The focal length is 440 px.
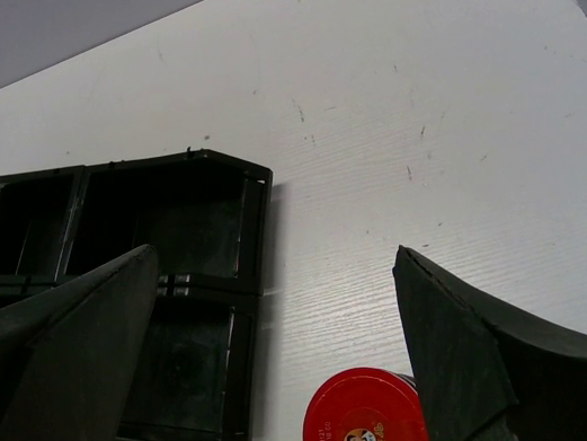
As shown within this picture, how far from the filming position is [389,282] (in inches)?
14.65

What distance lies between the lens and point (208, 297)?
1.164 feet

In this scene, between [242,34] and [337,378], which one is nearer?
[337,378]

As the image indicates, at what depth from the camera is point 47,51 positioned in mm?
627

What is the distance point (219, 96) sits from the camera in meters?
0.510

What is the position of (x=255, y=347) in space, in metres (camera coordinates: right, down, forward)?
(-0.031, 0.105, 0.367)

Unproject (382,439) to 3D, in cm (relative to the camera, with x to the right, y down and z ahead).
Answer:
(4.3, 10.5, 21.3)

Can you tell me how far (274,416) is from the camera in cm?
36.8

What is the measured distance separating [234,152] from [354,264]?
18.3 centimetres

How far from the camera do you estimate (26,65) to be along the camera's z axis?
0.644m

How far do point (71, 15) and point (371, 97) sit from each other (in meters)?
0.429

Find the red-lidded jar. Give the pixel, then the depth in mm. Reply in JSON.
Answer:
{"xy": [367, 434], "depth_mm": 216}

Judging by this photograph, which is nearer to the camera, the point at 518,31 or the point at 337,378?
the point at 337,378

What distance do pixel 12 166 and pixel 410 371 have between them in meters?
0.572

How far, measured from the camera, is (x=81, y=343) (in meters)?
0.097

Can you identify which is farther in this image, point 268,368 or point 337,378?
point 268,368

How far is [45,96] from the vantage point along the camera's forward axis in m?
0.626

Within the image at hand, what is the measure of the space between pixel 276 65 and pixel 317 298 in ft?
0.881
